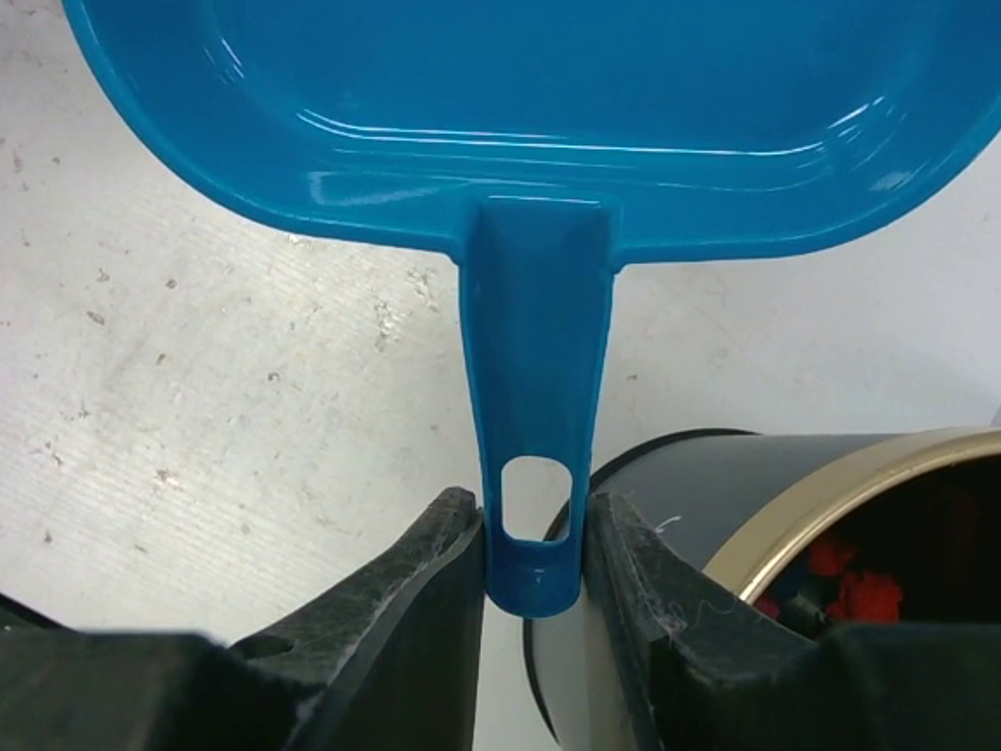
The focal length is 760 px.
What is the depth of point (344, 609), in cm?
8.6
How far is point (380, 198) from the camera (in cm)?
10.4
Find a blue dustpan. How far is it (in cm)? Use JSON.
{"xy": [566, 139], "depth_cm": 11.2}
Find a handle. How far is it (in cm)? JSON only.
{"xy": [535, 264], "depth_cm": 10.5}
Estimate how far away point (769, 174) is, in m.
0.109
